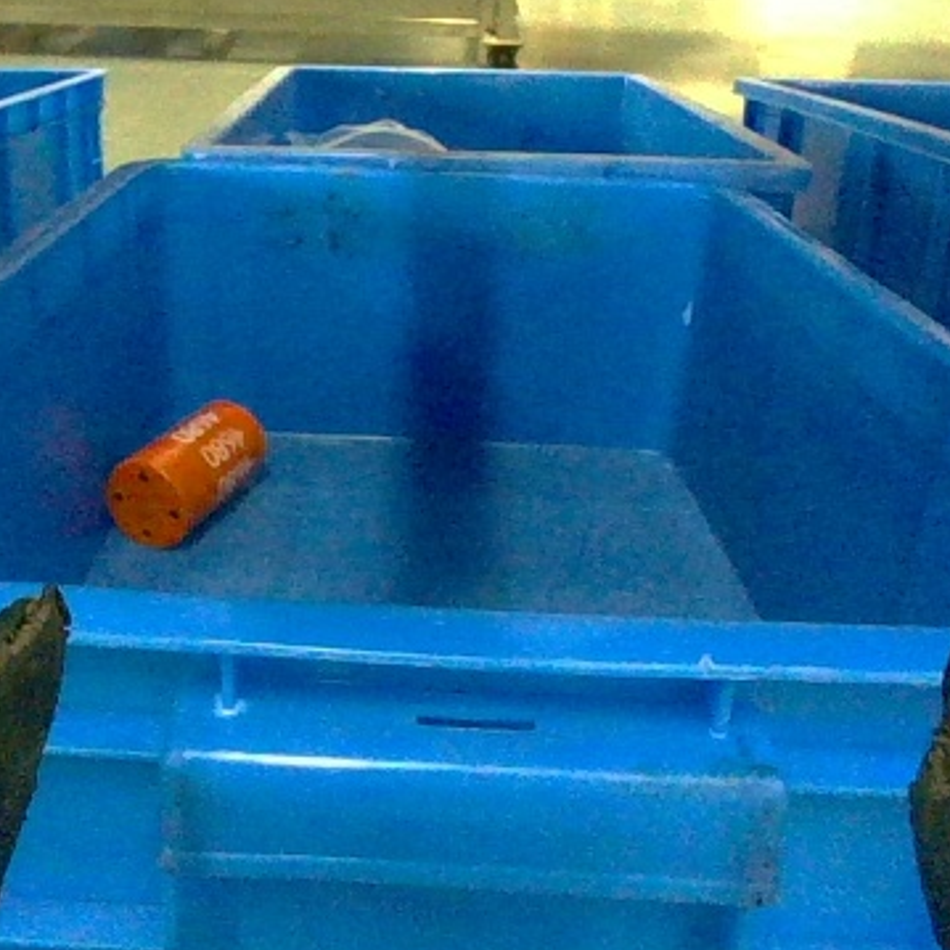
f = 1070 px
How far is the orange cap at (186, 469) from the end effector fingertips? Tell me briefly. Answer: Around 0.408 m, I'd say.
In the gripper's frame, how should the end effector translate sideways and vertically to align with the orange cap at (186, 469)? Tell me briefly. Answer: Shift 0.100 m to the left and 0.212 m down.
